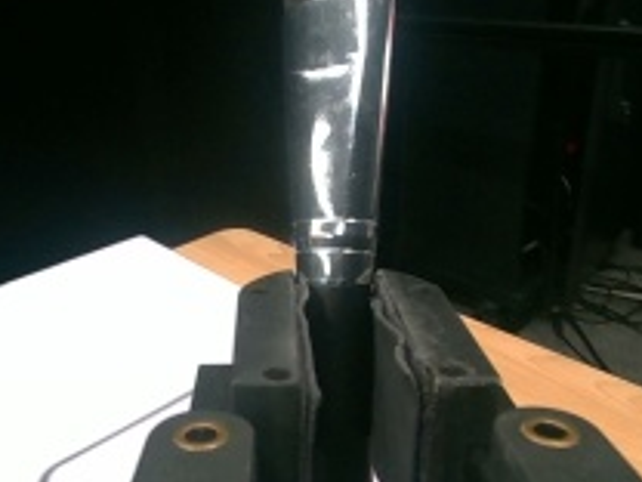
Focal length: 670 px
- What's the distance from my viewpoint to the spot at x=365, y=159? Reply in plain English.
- Along the camera's viewing axis, the spot at x=365, y=159 is 91 mm out.
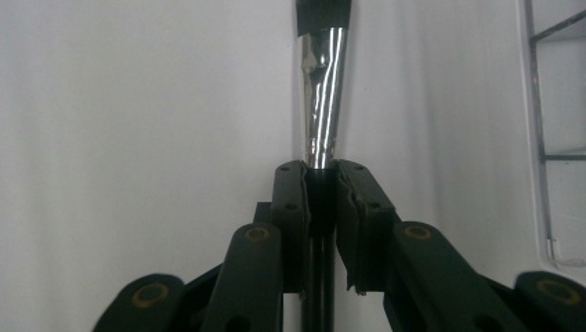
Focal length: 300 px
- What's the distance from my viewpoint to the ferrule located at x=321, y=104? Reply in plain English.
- Along the camera's viewing axis, the ferrule located at x=321, y=104 is 91 mm out.
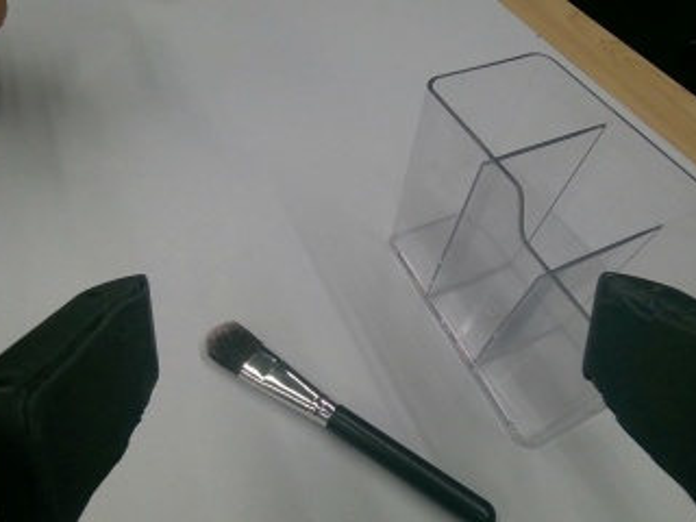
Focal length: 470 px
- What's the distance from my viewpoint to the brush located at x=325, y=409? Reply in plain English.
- Along the camera's viewing axis, the brush located at x=325, y=409 is 206 mm out.
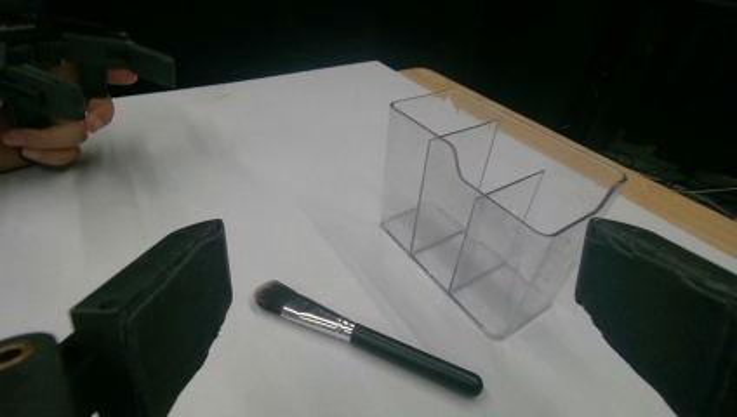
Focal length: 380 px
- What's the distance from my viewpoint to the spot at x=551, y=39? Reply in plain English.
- Along the camera's viewing axis, the spot at x=551, y=39 is 1423 mm out.
